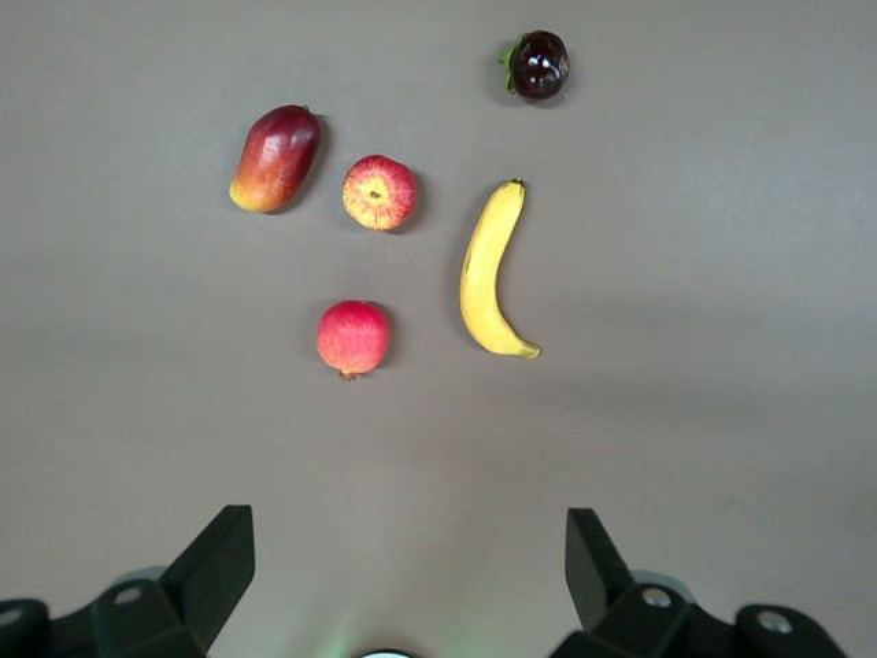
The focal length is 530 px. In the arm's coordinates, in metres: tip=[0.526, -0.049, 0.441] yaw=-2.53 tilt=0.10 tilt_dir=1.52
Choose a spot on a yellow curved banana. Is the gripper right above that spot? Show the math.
Yellow curved banana: at (488, 328)
Going straight down, the gripper lands at: (457, 325)
Offset right in the image: about 0.035 m
Offset up in the image: about 0.001 m
Image right, in the arm's axes = (cos(yaw), sin(yaw)) = (cos(-2.53), sin(-2.53)) = (-0.819, -0.574)
Image up, in the arm's axes = (-sin(yaw), cos(yaw)) = (0.574, -0.819)
Move = offset right * image right + offset up * image up = 0.035 * (-0.819, -0.574) + 0.001 * (0.574, -0.819) = (-0.028, -0.021) m
New position = tip + move = (0.526, -0.049) + (-0.028, -0.021) = (0.498, -0.070) m
Distance to move = sqrt((-0.028)^2 + (-0.021)^2) = 0.035 m
Lined up (within 0.02 m)? 0.035 >= 0.02, so no
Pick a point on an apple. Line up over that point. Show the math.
Apple: at (378, 192)
Going straight down, the gripper lands at: (457, 325)
Offset right in the image: about -0.072 m
Offset up in the image: about 0.142 m
Image right, in the arm's axes = (cos(yaw), sin(yaw)) = (cos(-2.53), sin(-2.53)) = (-0.819, -0.574)
Image up, in the arm's axes = (-sin(yaw), cos(yaw)) = (0.574, -0.819)
Move = offset right * image right + offset up * image up = -0.072 * (-0.819, -0.574) + 0.142 * (0.574, -0.819) = (0.140, -0.075) m
New position = tip + move = (0.526, -0.049) + (0.140, -0.075) = (0.666, -0.124) m
Distance to move = sqrt(0.140^2 + (-0.075)^2) = 0.159 m
Lined up to begin with (within 0.02 m)? 0.159 >= 0.02, so no
